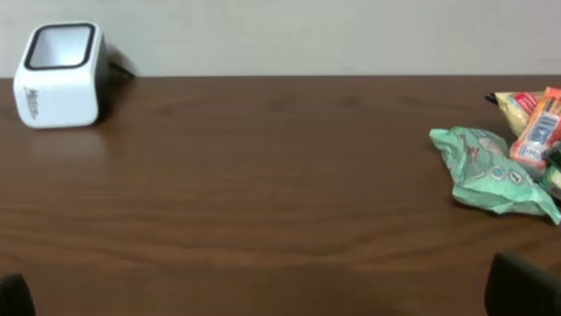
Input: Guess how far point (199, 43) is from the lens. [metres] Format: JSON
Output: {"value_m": 0.583}
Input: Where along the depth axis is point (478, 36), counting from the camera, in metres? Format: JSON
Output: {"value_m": 0.594}
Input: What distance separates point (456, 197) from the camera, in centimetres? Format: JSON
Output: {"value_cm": 37.5}
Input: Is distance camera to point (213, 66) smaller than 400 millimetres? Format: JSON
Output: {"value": false}
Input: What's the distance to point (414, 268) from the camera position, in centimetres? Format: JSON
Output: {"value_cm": 33.1}
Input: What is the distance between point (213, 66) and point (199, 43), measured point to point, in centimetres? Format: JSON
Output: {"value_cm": 3.7}
